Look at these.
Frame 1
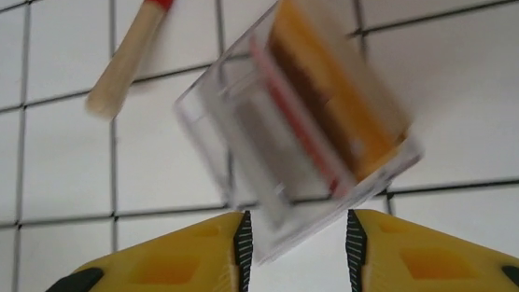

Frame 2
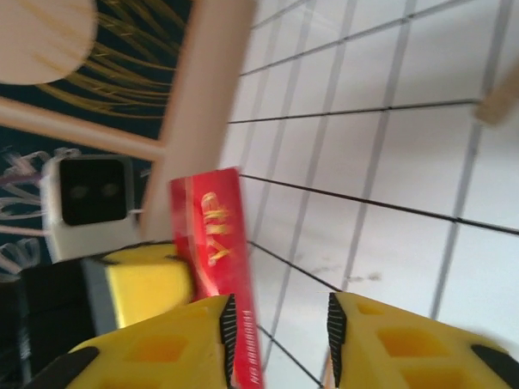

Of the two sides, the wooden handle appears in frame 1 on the left.
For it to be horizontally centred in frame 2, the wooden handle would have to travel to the left.
